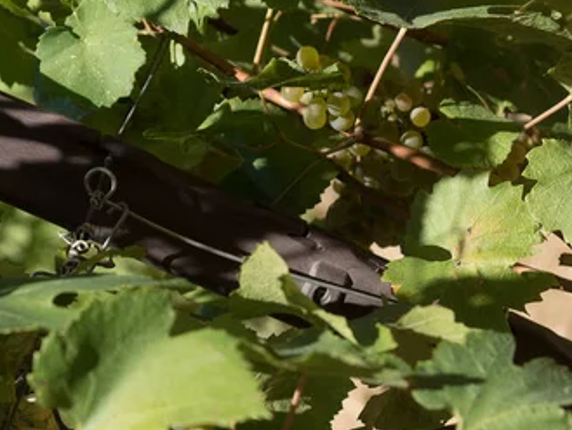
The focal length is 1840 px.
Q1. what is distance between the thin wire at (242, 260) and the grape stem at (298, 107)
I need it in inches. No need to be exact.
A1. 6 inches.

